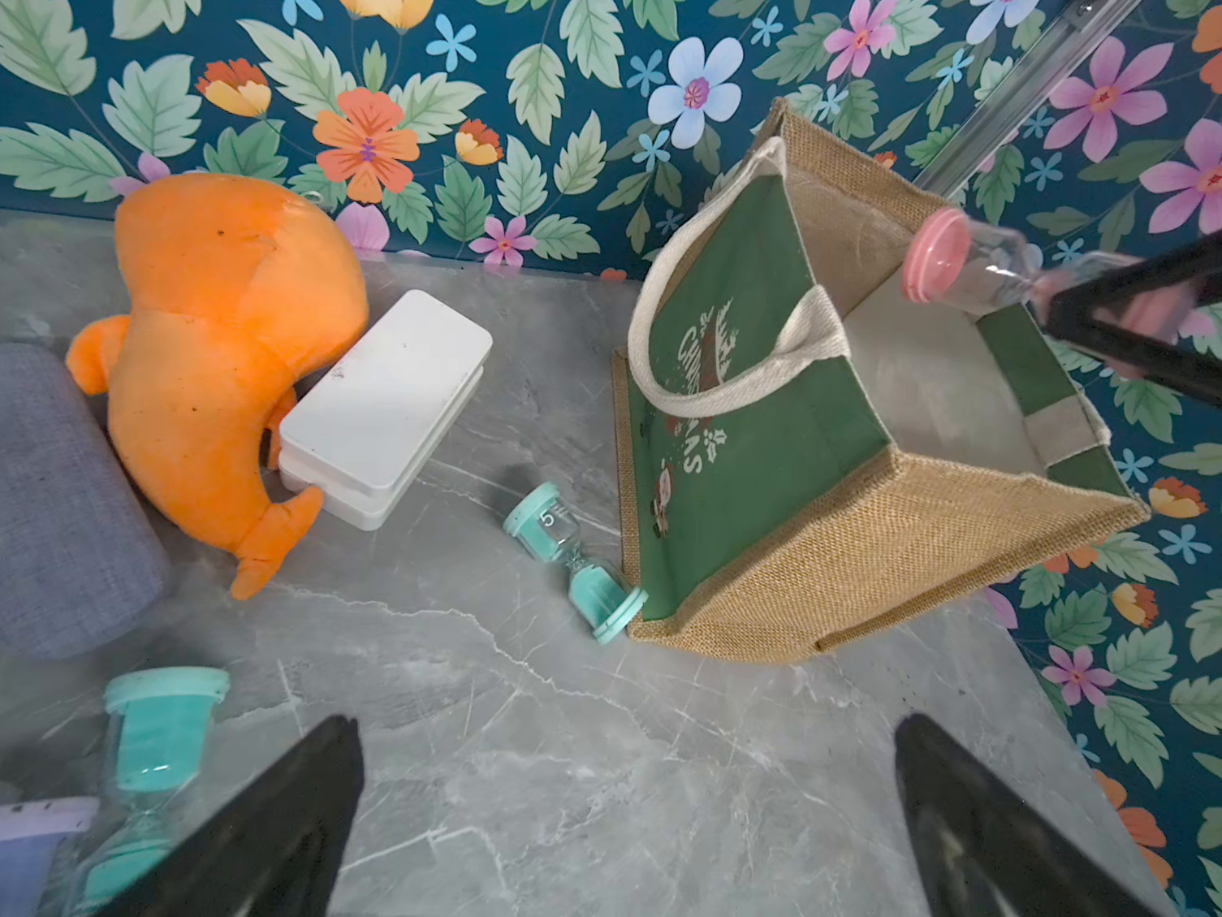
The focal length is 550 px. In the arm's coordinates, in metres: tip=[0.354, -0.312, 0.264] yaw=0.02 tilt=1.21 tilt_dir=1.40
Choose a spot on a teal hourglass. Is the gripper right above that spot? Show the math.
Teal hourglass: at (574, 562)
Where the gripper would land: (411, 854)
Error right in the picture ~ 0.063 m
Error up in the picture ~ 0.149 m
Picture right, in the arm's axes = (cos(yaw), sin(yaw)) = (cos(0.02), sin(0.02)) = (1.000, 0.020)
Picture up, in the arm's axes = (-sin(yaw), cos(yaw)) = (-0.020, 1.000)
Move = error right * picture right + error up * picture up = 0.063 * (1.000, 0.020) + 0.149 * (-0.020, 1.000) = (0.060, 0.150) m
Target = tip + move = (0.354, -0.312) + (0.060, 0.150) = (0.414, -0.162) m
Length of the move = sqrt(0.060**2 + 0.150**2) = 0.162 m
Lined up (within 0.02 m)? 0.162 >= 0.02, so no
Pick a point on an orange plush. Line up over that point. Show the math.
Orange plush: at (221, 347)
Where the gripper would land: (411, 854)
Error right in the picture ~ -0.156 m
Error up in the picture ~ 0.191 m
Picture right, in the arm's axes = (cos(yaw), sin(yaw)) = (cos(0.02), sin(0.02)) = (1.000, 0.020)
Picture up, in the arm's axes = (-sin(yaw), cos(yaw)) = (-0.020, 1.000)
Move = error right * picture right + error up * picture up = -0.156 * (1.000, 0.020) + 0.191 * (-0.020, 1.000) = (-0.160, 0.188) m
Target = tip + move = (0.354, -0.312) + (-0.160, 0.188) = (0.194, -0.124) m
Length of the move = sqrt((-0.160)**2 + 0.188**2) = 0.247 m
Already lined up (within 0.02 m)? 0.247 >= 0.02, so no
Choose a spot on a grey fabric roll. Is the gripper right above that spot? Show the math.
Grey fabric roll: at (26, 491)
Where the gripper would land: (411, 854)
Error right in the picture ~ -0.201 m
Error up in the picture ~ 0.113 m
Picture right, in the arm's axes = (cos(yaw), sin(yaw)) = (cos(0.02), sin(0.02)) = (1.000, 0.020)
Picture up, in the arm's axes = (-sin(yaw), cos(yaw)) = (-0.020, 1.000)
Move = error right * picture right + error up * picture up = -0.201 * (1.000, 0.020) + 0.113 * (-0.020, 1.000) = (-0.203, 0.109) m
Target = tip + move = (0.354, -0.312) + (-0.203, 0.109) = (0.151, -0.203) m
Length of the move = sqrt((-0.203)**2 + 0.109**2) = 0.230 m
Lined up (within 0.02 m)? 0.230 >= 0.02, so no
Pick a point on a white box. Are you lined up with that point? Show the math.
White box: at (385, 406)
Where the gripper would land: (411, 854)
Error right in the picture ~ -0.075 m
Error up in the picture ~ 0.196 m
Picture right, in the arm's axes = (cos(yaw), sin(yaw)) = (cos(0.02), sin(0.02)) = (1.000, 0.020)
Picture up, in the arm's axes = (-sin(yaw), cos(yaw)) = (-0.020, 1.000)
Move = error right * picture right + error up * picture up = -0.075 * (1.000, 0.020) + 0.196 * (-0.020, 1.000) = (-0.079, 0.195) m
Target = tip + move = (0.354, -0.312) + (-0.079, 0.195) = (0.275, -0.117) m
Length of the move = sqrt((-0.079)**2 + 0.195**2) = 0.210 m
Lined up (within 0.02 m)? 0.210 >= 0.02, so no
